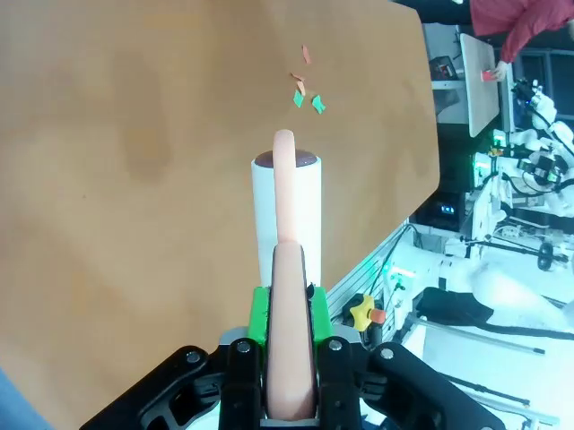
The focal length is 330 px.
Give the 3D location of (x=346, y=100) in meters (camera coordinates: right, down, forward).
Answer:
(0.118, -0.230, 0.589)

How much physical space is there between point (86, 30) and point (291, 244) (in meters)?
0.32

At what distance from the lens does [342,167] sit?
1.976 ft

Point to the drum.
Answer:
[308,211]

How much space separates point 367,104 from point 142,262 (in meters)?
0.53

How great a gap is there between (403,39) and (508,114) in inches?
133.95

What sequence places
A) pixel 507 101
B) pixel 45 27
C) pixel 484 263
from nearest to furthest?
pixel 45 27 < pixel 484 263 < pixel 507 101

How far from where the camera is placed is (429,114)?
89.6cm

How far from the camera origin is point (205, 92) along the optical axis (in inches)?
15.08

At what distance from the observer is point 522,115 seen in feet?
10.60

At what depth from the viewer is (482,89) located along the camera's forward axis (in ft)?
5.51

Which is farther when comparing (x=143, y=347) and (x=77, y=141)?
(x=143, y=347)

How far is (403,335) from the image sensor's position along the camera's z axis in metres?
1.18

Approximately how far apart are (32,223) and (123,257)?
0.373ft

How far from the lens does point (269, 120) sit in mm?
464

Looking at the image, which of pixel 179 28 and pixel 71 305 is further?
pixel 179 28

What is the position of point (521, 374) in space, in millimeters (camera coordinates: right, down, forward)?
(2375, 1556, 2369)

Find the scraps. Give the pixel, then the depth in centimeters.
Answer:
[300, 88], 49.7 centimeters

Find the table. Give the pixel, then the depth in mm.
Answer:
(135,179), 339 mm

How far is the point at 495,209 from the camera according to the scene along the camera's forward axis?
7.560ft
